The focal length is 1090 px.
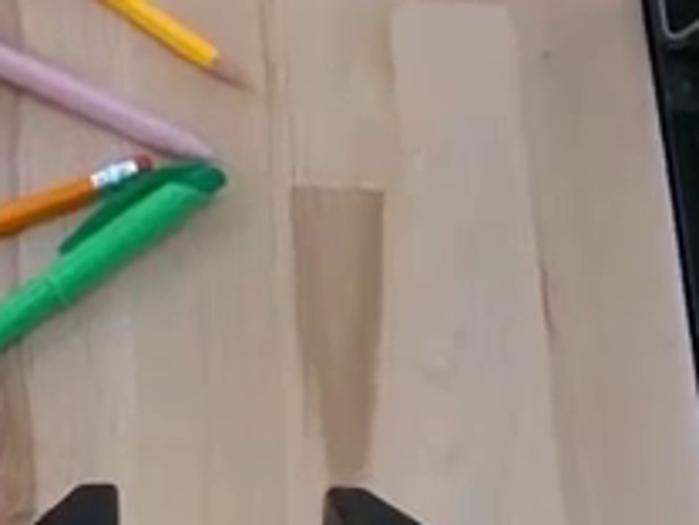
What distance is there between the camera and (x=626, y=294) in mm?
384

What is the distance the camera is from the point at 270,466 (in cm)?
32.4

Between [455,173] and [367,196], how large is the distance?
3.3 cm

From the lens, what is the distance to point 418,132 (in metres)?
0.375

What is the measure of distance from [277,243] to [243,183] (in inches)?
0.87

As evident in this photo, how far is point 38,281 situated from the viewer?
0.307 metres

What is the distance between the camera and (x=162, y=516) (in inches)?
12.13

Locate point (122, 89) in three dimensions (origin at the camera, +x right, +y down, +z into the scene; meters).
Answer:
(-0.072, -0.055, 0.342)

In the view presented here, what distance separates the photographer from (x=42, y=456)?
30.0 cm

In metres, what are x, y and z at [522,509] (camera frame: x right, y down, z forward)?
(0.052, 0.077, 0.349)

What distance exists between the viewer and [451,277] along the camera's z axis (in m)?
0.364

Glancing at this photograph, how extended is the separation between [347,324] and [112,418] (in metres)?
0.080

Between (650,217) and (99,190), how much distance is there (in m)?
0.189

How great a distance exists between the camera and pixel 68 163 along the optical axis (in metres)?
0.329

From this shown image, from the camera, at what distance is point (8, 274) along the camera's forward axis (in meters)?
0.312

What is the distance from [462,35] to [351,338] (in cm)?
11.7

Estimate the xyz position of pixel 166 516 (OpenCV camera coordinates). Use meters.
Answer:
(-0.053, 0.074, 0.308)
